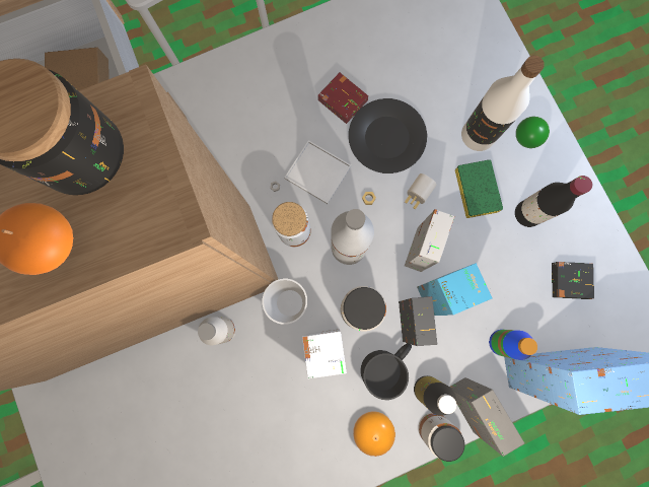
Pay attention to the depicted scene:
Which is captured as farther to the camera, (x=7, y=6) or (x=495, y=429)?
(x=495, y=429)

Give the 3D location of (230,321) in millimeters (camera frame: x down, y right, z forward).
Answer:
(158, -191, 994)

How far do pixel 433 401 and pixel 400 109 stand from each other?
0.614m

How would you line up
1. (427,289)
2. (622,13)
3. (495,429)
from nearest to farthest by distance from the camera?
(495,429), (427,289), (622,13)

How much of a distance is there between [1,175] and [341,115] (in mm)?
726

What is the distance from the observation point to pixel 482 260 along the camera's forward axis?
40.64 inches

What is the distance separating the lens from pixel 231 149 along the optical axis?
1.078m

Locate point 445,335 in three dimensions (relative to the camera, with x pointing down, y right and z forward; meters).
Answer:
(0.190, 0.251, 1.010)

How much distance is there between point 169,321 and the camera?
874 millimetres

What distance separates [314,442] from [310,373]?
0.244 meters

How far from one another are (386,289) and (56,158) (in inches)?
29.71

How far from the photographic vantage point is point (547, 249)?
1034mm

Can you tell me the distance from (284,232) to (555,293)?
22.50 inches

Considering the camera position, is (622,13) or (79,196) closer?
(79,196)

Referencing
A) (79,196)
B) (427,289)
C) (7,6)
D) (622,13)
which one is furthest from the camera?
(622,13)

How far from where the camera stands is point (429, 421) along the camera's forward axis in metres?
0.924

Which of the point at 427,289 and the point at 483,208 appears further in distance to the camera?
the point at 483,208

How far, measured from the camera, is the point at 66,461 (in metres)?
0.984

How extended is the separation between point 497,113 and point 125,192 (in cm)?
69.0

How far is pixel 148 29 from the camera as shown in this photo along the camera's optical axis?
195.7 cm

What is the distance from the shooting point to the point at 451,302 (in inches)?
32.18

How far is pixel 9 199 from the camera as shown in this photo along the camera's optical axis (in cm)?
45.1

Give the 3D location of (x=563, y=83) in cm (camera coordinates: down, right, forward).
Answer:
(-62.0, 92.8, 189.4)
